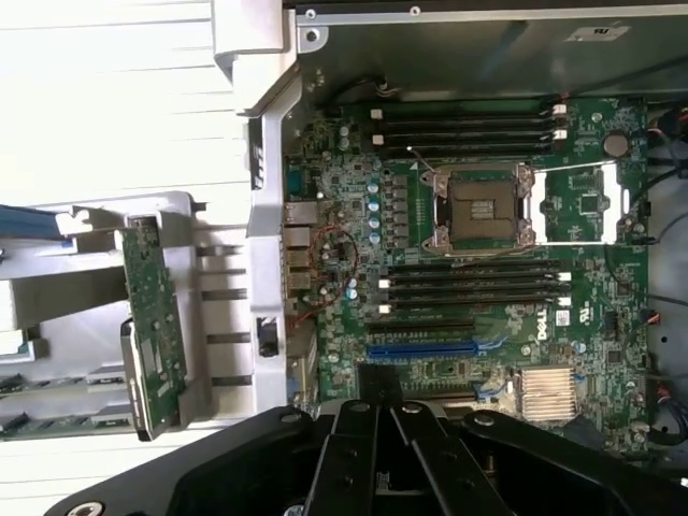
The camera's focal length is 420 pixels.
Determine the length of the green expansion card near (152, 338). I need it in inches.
6.5 in

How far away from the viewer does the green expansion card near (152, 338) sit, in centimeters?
31.8 cm

